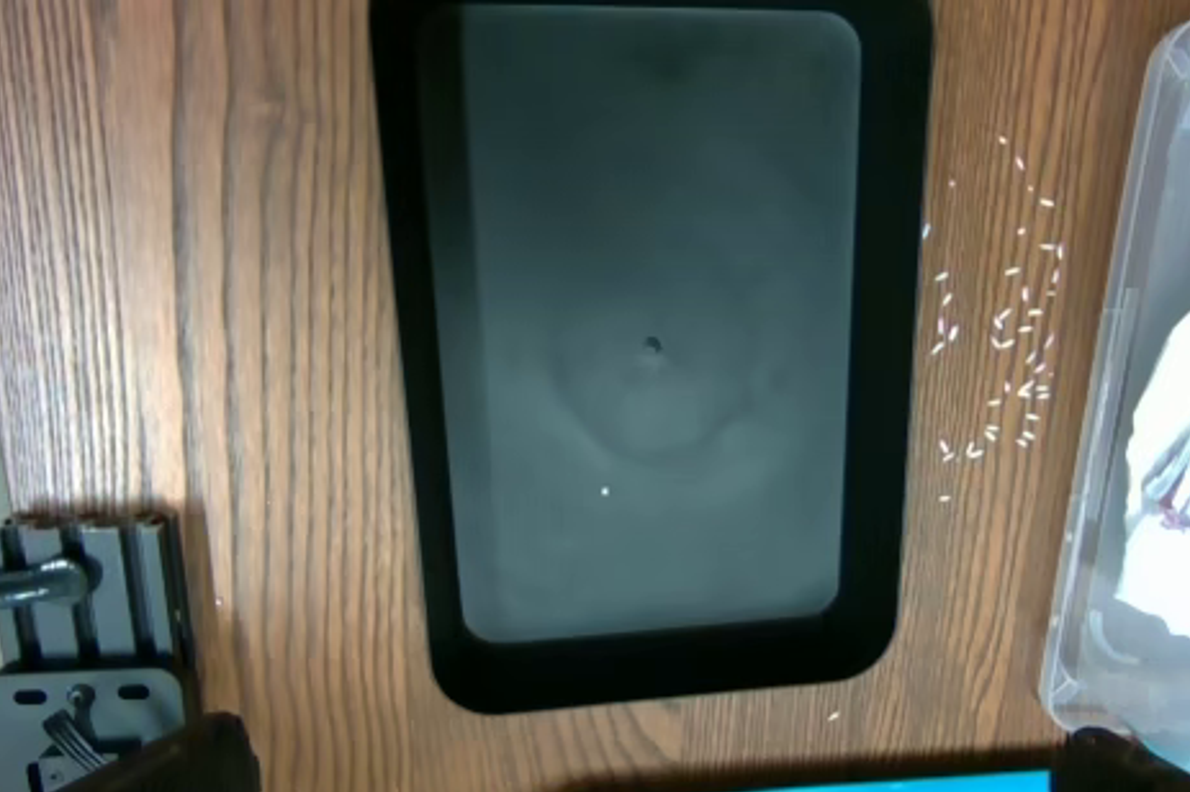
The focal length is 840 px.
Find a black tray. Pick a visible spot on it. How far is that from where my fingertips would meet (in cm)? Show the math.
Where the fingertips would meet: pixel (652, 760), depth: about 9.5 cm
Black tray: pixel (651, 155), depth: about 31.6 cm
Ahead = object depth - fingertip depth = 31.6 - 9.5 = 22.1 cm
Right of the fingertips: about -0.2 cm
Down from the fingertips: about -15.0 cm
Total distance = sqrt(ahead^2 + right^2 + down^2) = sqrt(22.1^2 + (-0.2)^2 + (-15.0)^2) = 26.7 cm
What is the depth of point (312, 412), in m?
0.320
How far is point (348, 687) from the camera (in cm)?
35.1
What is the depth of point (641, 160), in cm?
31.6
